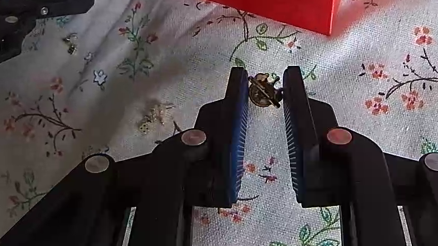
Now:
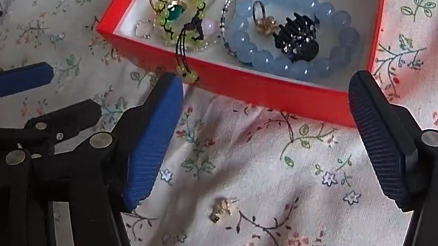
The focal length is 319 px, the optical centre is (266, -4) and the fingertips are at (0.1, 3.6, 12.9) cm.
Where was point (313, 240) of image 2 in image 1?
[261, 168]
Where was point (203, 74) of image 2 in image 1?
out of view
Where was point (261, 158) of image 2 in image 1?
[207, 56]
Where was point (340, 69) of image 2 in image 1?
out of view
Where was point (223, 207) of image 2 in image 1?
[155, 115]
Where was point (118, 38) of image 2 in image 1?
out of view
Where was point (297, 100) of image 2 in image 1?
out of view
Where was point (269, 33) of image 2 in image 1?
out of view
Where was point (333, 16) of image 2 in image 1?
out of view
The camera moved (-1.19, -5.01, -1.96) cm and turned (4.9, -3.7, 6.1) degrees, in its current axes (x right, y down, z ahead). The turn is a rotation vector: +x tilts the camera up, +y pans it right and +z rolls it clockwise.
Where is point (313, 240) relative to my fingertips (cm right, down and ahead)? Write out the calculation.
In image 1: (261, 168)
Lens distortion: too large to triangulate
Estimated depth ≈ 13.5 cm
Right of the camera ≈ 2.6 cm
Down from the camera ≈ 13.4 cm
Offset = (right, down, depth) − fingertips = (2.6, 13.4, 13.5) − (0.1, 3.6, 12.9) = (2.5, 9.8, 0.6) cm
Between the fingers? no
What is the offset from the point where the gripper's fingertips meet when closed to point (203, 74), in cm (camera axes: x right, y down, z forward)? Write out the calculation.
In image 1: out of view, so can't triangulate
Estimated depth ≈ 17.6 cm
Right of the camera ≈ -3.6 cm
Down from the camera ≈ 4.5 cm
Offset = (right, down, depth) − fingertips = (-3.6, 4.5, 17.6) − (0.1, 3.6, 12.9) = (-3.7, 0.9, 4.7) cm
Between the fingers? no
